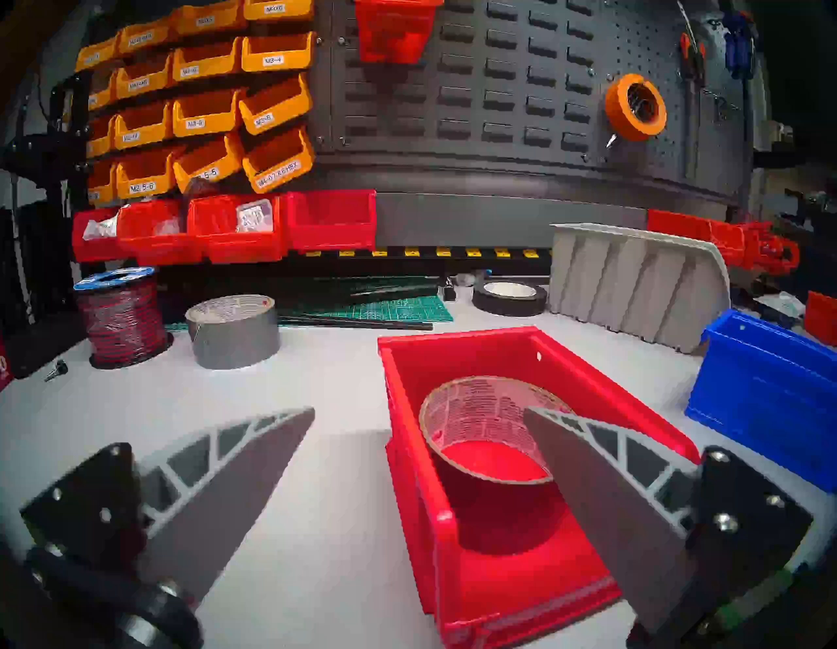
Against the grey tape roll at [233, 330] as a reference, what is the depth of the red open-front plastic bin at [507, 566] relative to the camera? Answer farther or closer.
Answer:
closer
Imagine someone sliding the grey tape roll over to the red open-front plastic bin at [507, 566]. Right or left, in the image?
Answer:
right
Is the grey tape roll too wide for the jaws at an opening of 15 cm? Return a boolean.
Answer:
false
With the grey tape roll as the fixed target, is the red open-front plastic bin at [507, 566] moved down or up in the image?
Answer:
up
